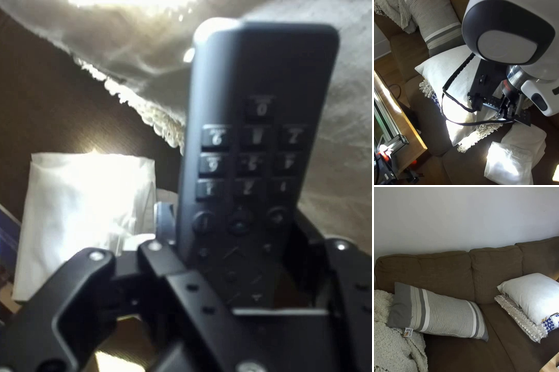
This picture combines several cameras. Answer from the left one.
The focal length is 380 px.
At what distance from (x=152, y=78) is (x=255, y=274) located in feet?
0.485

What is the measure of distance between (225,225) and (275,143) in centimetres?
3.5

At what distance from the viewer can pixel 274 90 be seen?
0.120 metres

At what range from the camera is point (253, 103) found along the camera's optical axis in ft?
0.397

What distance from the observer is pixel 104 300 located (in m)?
0.113

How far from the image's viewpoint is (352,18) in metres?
0.186

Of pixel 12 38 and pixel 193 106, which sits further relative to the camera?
pixel 12 38

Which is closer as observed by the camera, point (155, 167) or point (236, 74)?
point (236, 74)

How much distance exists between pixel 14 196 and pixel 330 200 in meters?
0.394

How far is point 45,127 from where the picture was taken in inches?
18.25

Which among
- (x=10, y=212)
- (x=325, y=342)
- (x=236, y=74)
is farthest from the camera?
(x=10, y=212)

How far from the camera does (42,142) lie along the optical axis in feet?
1.529

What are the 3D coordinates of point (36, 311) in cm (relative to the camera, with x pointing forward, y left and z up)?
(9.0, 3.7, -3.1)

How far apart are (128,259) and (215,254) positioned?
3.7cm

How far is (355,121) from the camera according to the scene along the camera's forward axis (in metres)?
0.200

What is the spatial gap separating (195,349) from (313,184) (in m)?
0.172

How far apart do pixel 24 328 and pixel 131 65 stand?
190mm

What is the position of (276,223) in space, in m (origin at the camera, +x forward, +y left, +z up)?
(0.144, -0.033, -0.014)

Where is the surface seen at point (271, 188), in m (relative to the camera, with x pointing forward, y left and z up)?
(0.137, -0.030, -0.001)

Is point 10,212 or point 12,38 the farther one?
point 10,212

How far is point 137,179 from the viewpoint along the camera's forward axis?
1.480 ft

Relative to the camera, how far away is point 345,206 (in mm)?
230

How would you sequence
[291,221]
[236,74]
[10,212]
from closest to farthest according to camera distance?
1. [236,74]
2. [291,221]
3. [10,212]
